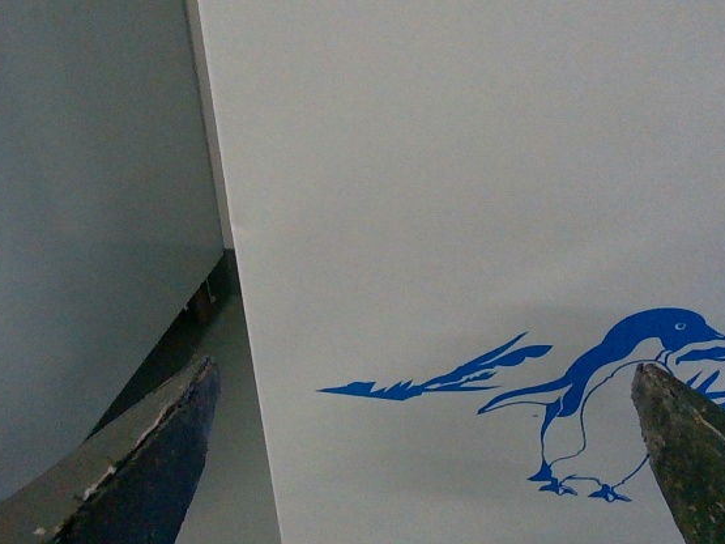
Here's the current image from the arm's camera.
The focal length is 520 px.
Operator: Could you tell me how far apart point column 62, row 462 and point column 510, row 225 really are?
Robot: The real-world distance between point column 62, row 462 and point column 510, row 225 is approximately 17.7 centimeters.
Operator: Could you tell me how far apart point column 506, row 204 and point column 341, row 258 really are?
Robot: The real-world distance between point column 506, row 204 and point column 341, row 258 is approximately 7.5 centimeters.
Operator: Could you tell me how far apart point column 73, row 484 and point column 460, row 517 really are?
Robot: The real-world distance between point column 73, row 484 and point column 460, row 517 is approximately 29.4 centimeters.
